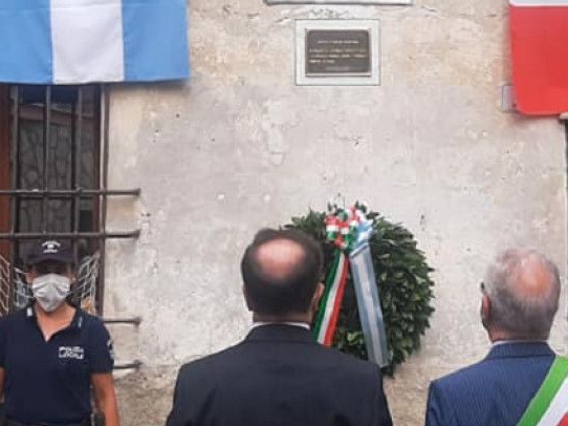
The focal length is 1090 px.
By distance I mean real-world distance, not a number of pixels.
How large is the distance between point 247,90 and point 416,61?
90cm

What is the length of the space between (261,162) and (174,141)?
46 cm

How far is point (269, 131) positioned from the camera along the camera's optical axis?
5.66 metres

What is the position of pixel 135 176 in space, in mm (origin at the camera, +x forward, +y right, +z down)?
(5609, -766, -188)

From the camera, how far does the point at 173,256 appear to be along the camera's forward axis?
18.4 ft

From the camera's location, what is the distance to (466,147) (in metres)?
5.71

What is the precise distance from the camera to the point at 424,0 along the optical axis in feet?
18.8

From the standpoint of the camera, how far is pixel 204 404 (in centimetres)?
276

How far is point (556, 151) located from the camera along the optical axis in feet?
18.7

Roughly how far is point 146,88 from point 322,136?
0.95m

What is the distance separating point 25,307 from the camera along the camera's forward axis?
472 cm

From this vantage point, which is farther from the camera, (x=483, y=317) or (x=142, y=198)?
(x=142, y=198)

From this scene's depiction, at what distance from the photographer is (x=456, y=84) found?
572 centimetres

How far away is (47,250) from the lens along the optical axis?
459cm

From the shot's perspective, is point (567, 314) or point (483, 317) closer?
point (483, 317)

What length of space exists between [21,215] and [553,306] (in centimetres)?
355

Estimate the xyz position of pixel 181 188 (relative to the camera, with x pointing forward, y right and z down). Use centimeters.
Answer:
(561, -53, -13)

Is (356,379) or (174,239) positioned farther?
(174,239)

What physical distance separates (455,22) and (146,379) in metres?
2.47

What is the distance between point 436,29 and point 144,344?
7.36 feet

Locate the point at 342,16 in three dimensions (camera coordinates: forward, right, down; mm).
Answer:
(5711, 307, -1038)
